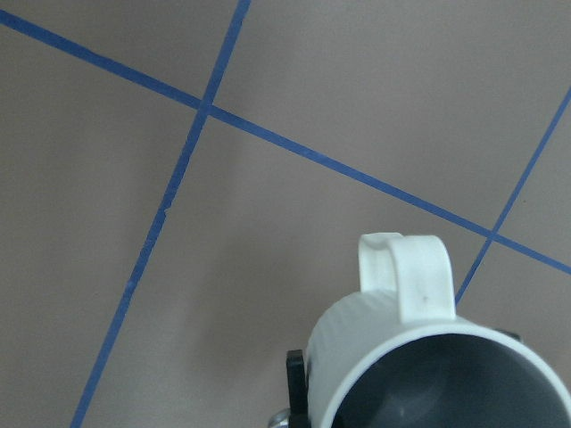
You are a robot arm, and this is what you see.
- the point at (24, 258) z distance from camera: 36.9 centimetres.
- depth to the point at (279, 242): 44.2 centimetres.
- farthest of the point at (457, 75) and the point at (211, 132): The point at (457, 75).
